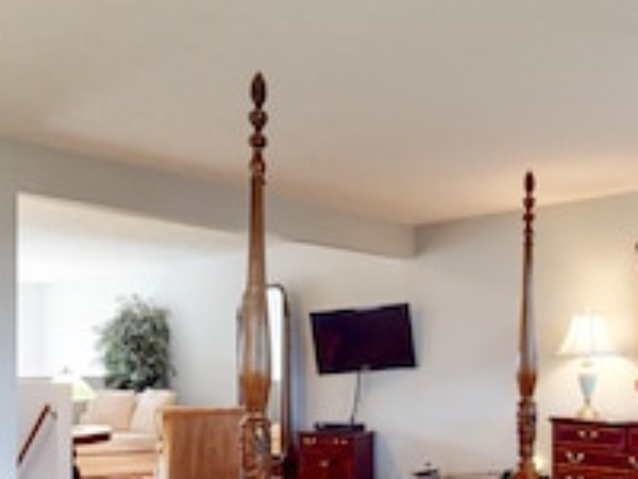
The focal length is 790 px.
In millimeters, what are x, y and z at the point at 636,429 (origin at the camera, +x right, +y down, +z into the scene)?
(1968, 1175, 4573)

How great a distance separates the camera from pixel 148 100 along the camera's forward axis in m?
3.75

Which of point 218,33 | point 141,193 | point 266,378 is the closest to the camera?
point 266,378

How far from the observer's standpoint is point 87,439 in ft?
23.8

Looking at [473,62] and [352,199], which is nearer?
[473,62]

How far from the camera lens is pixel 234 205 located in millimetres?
5372

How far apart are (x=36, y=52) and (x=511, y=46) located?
1.80 m

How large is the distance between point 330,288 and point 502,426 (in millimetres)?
2254

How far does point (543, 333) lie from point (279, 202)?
2147mm

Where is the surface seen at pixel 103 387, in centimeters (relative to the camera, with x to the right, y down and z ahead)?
(-241, 174, 903)

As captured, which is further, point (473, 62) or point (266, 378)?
point (473, 62)

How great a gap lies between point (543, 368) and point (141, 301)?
5.02 m

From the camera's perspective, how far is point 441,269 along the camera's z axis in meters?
6.42

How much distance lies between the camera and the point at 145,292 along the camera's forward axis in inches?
364

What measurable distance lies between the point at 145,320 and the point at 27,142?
4513 millimetres

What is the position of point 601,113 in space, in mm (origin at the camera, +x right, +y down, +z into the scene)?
(1341, -568, 3727)

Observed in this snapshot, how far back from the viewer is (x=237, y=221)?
17.5 feet

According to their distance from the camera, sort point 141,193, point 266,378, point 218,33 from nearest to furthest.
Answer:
point 266,378 → point 218,33 → point 141,193

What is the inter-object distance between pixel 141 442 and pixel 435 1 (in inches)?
222

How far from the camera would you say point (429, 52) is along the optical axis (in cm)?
311

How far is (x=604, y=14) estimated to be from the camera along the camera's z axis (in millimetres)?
2736

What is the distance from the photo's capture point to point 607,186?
5146 mm
